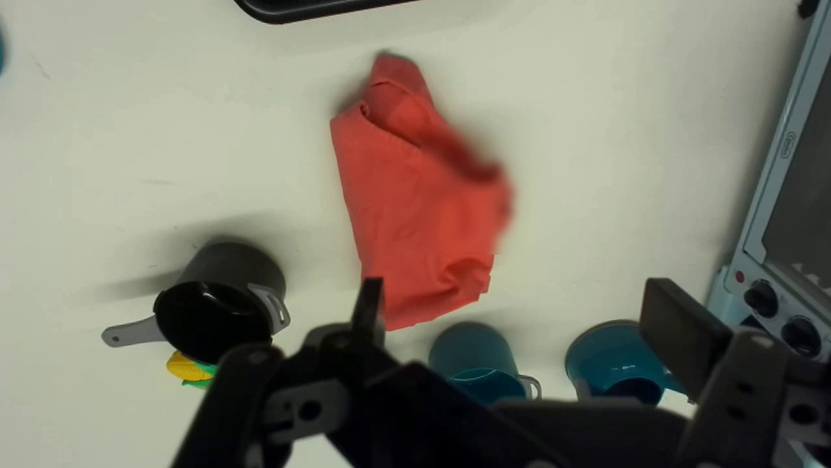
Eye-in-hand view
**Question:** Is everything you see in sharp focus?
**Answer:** No, part of the cloth is blurred

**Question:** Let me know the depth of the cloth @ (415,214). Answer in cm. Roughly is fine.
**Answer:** about 43 cm

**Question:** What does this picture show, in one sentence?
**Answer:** It shows a view from above of a red cloth on a white surface, surrounded by toy-like kitchen items, with my black gripper in the foreground.

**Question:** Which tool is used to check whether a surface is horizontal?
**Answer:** A spirit level

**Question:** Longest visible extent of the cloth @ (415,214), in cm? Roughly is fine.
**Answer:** about 24 cm

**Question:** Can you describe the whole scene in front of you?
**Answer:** A crumpled red cloth lies in the middle of a white surface, with a black pot with grey handles to its left and two teal containers below it. A light blue appliance with black knobs, which looks like a toy oven, stands at the right edge. My dark gripper fingers reach in from the bottom, and part of a black object shows at the top.

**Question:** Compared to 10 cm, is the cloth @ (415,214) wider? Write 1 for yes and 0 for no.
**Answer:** 1

